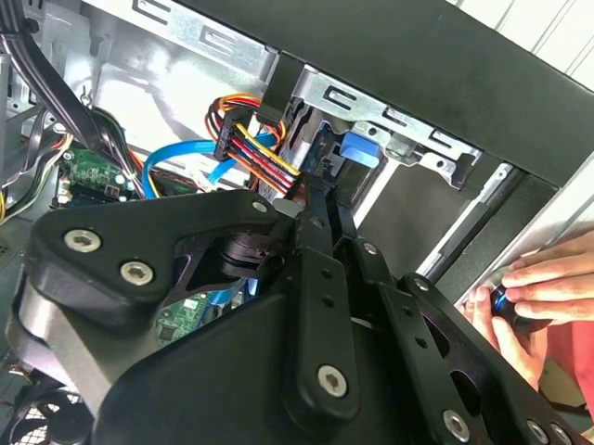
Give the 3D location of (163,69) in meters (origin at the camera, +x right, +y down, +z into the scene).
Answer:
(-0.102, -0.117, 0.283)

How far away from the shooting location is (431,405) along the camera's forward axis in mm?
66

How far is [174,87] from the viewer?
0.29 meters

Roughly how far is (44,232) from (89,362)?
0.081 ft

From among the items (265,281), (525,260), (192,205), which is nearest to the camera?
(192,205)

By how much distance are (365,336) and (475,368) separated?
31 millimetres

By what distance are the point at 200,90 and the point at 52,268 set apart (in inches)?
10.18

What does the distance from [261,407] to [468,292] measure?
156mm

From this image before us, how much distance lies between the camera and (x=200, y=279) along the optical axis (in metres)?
0.11

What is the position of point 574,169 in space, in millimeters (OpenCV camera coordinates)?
(116, -22, 151)

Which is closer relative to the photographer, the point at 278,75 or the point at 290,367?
the point at 290,367

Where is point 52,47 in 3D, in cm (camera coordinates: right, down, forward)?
(-14.5, -10.3, 21.7)

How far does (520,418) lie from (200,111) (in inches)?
11.44

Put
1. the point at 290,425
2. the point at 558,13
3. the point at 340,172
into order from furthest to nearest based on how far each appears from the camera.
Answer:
the point at 558,13
the point at 340,172
the point at 290,425

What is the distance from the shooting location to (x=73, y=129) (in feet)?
0.60

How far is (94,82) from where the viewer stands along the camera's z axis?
227 millimetres

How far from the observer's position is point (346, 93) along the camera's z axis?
0.443 ft

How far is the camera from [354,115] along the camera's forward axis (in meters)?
0.14

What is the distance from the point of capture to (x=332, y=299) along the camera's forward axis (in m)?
0.08

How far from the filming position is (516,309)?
38.2 cm

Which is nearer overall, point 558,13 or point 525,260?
point 558,13

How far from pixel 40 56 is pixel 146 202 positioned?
126 millimetres

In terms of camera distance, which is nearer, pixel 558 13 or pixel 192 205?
pixel 192 205
